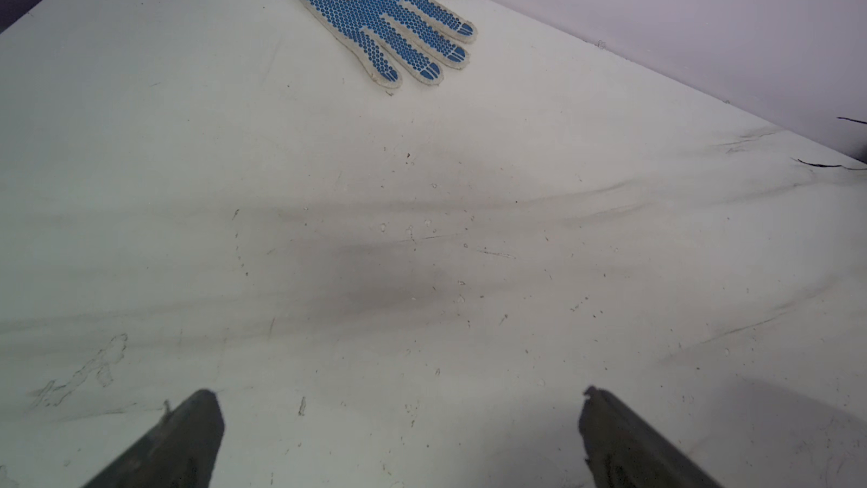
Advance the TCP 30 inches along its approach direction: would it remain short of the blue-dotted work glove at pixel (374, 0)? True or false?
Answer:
false
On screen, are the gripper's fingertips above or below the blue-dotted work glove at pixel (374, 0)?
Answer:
below
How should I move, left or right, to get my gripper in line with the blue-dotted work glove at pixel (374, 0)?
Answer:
left
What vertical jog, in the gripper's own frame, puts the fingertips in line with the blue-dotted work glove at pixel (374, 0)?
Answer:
up by 3.6 inches
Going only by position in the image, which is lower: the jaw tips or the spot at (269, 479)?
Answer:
the spot at (269, 479)
